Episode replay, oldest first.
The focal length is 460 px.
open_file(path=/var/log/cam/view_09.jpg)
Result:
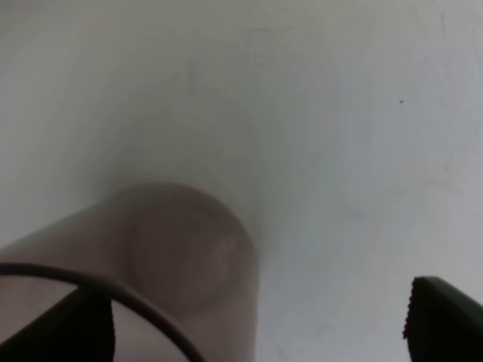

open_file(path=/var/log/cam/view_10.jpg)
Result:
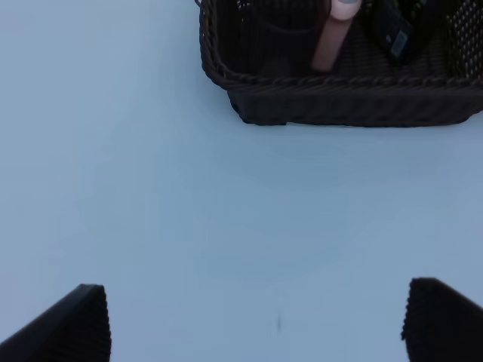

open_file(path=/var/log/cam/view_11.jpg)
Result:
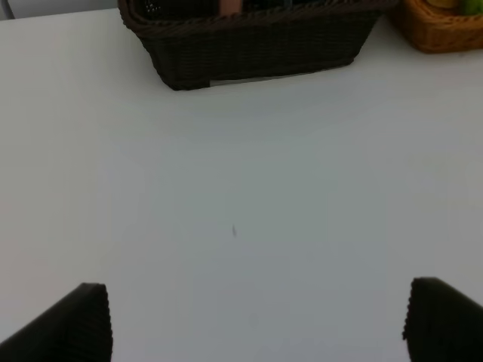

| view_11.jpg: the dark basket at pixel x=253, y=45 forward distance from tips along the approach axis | 16 inches |
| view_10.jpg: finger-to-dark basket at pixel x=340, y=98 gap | 11 inches |
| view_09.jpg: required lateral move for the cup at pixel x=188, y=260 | left |
